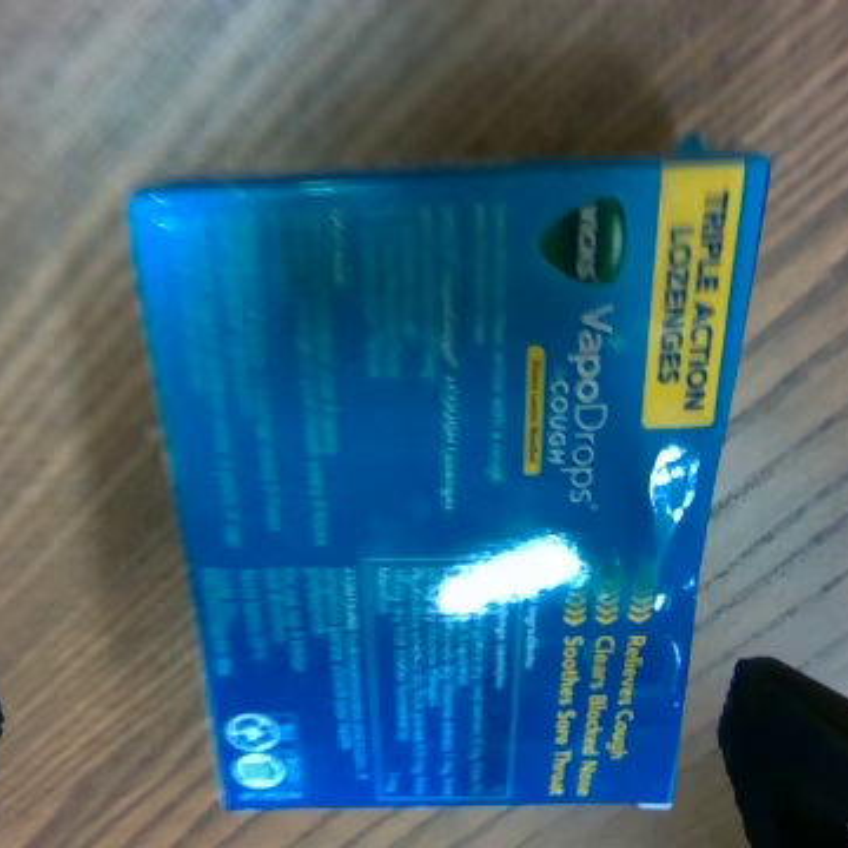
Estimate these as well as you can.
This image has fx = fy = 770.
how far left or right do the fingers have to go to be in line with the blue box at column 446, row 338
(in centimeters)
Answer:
right by 1.3 centimeters
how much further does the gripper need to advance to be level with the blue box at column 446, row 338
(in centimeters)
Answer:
around 2.6 centimeters
